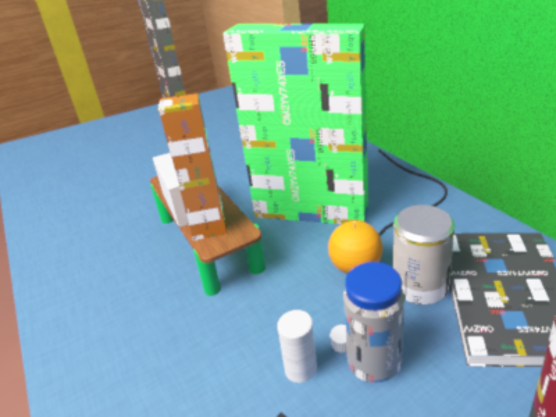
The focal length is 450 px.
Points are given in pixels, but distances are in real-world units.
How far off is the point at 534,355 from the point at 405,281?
0.537 feet

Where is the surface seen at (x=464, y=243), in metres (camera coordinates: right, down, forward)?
(0.271, 0.052, 0.629)

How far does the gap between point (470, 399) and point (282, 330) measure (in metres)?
0.21

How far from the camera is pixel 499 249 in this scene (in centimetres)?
60.9

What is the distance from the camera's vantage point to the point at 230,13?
5.926 feet

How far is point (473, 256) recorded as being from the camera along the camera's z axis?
606 millimetres

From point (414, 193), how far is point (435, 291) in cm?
26.3

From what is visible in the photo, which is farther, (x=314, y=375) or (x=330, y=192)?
(x=330, y=192)

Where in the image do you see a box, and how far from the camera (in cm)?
(193,164), 56.7 cm

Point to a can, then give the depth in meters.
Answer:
(423, 252), 0.523 meters

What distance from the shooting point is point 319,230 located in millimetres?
733

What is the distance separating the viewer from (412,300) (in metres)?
0.57

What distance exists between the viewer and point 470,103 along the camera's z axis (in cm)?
104.4

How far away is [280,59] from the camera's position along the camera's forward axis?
0.61 m

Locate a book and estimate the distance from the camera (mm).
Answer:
(505,298), 539 mm

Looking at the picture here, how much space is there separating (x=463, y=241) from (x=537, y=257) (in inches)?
3.95

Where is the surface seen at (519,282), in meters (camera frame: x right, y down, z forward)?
(0.311, 0.097, 0.555)

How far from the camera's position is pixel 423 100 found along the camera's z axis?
3.894 feet
